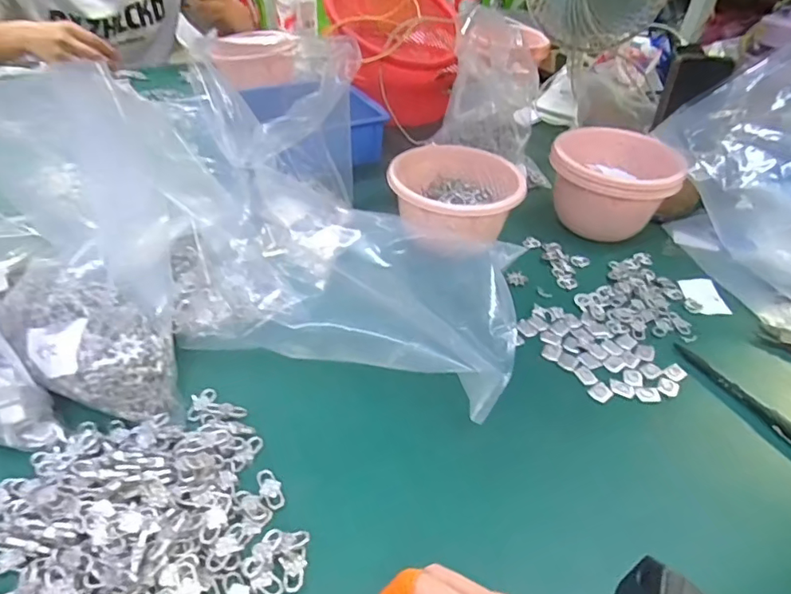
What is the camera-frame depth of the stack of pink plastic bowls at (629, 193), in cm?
63.2
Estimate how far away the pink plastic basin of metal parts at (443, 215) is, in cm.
59.4
